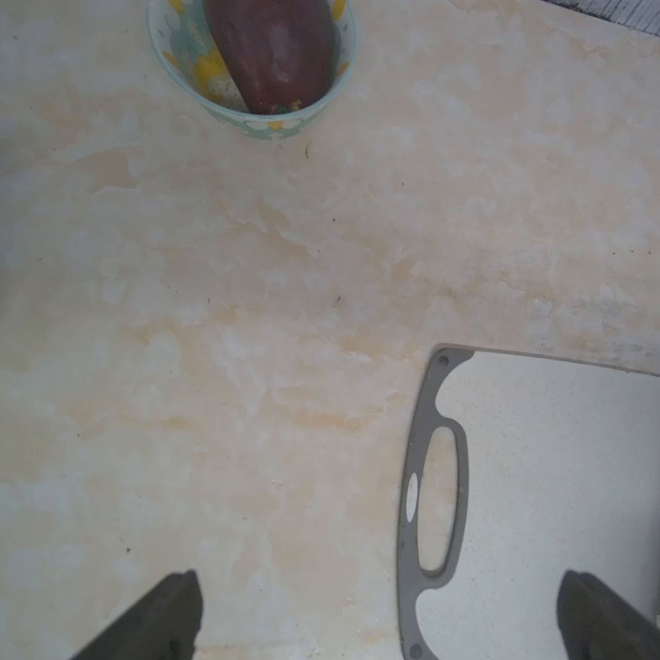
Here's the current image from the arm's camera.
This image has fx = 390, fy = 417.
distance, fingertips to the dark red vegetable: 0.249m
the small bowl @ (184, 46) offset left or right of the fingertips: left: 0.112m
Wrist image vertical direction from the gripper axis for the small bowl: up
